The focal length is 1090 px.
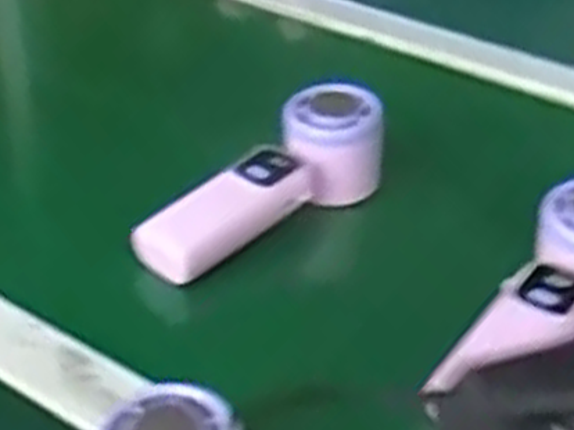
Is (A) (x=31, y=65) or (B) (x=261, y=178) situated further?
(A) (x=31, y=65)

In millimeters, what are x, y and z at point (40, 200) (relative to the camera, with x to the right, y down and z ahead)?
(-303, -18, 1337)

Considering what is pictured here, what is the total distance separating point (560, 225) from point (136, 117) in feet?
2.738

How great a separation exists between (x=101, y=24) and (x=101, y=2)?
35mm

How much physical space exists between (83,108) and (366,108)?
74.1cm

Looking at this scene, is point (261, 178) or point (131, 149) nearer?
point (261, 178)

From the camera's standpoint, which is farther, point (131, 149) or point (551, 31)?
point (131, 149)

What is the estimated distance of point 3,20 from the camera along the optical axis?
1.243 meters

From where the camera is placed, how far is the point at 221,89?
1280 mm

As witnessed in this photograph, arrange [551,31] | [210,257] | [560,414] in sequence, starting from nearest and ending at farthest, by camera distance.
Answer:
[560,414]
[210,257]
[551,31]

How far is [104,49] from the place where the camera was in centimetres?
126.7

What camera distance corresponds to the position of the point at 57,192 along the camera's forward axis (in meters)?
1.343

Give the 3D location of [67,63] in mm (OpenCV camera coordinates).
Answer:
(-261, -181, 1289)

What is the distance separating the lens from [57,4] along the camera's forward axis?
122.0 centimetres

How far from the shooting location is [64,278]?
136.9 cm

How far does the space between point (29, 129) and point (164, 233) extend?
0.771 metres

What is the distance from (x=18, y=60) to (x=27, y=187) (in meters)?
0.155

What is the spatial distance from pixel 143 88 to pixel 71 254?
0.237 metres

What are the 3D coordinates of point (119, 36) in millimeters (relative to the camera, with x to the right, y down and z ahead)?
(-193, -205, 1250)

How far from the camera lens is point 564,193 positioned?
574 mm

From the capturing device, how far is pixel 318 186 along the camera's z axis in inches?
24.74

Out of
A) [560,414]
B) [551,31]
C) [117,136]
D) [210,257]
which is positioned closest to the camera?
[560,414]

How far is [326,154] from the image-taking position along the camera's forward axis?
2.101 feet
